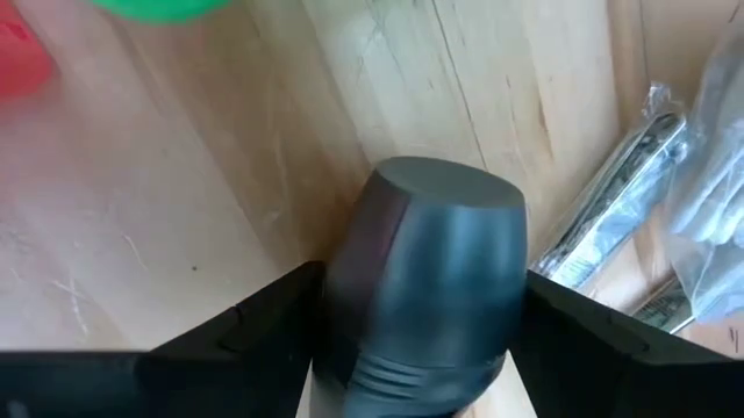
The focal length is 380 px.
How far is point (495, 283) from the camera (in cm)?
7.8
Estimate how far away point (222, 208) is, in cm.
8.6
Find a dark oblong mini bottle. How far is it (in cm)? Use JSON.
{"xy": [424, 273], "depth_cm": 7.5}
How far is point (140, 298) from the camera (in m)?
0.089
